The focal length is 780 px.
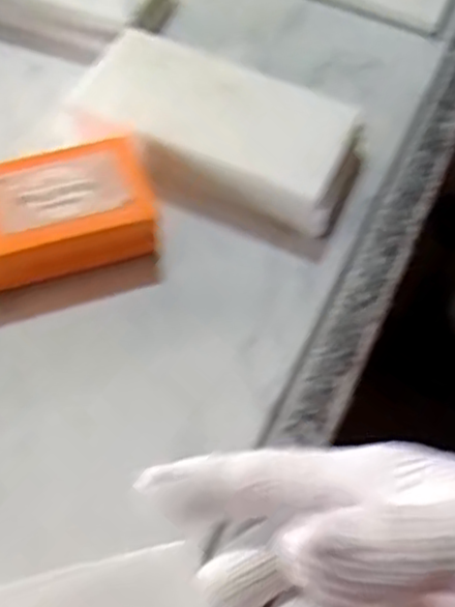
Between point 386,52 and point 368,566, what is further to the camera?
point 386,52

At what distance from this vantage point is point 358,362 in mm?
400

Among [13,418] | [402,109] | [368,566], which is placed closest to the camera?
[368,566]

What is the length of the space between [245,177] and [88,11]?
0.527 feet

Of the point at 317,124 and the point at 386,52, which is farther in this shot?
the point at 386,52

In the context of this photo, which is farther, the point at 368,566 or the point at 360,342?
the point at 360,342

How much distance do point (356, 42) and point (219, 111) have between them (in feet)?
0.500

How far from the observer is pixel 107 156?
0.398m

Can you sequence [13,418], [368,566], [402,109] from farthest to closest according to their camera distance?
1. [402,109]
2. [13,418]
3. [368,566]

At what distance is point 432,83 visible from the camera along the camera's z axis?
0.505 meters

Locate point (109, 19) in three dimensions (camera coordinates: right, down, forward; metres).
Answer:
(-0.074, -0.177, 0.471)

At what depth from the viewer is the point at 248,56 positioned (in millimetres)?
517

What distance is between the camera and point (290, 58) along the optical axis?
1.659 feet

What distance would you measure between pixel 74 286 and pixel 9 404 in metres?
0.067

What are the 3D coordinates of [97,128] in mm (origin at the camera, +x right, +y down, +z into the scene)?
(-71, -95, 416)

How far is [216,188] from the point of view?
0.413 meters

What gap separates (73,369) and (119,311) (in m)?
0.037

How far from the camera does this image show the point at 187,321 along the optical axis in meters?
0.383

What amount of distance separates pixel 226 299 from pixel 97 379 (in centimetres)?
7.6

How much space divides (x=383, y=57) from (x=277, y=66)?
73 millimetres

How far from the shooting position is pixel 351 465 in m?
0.281

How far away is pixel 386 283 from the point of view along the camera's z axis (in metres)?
0.428

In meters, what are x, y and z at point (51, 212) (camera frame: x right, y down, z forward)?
(-0.087, -0.045, 0.380)
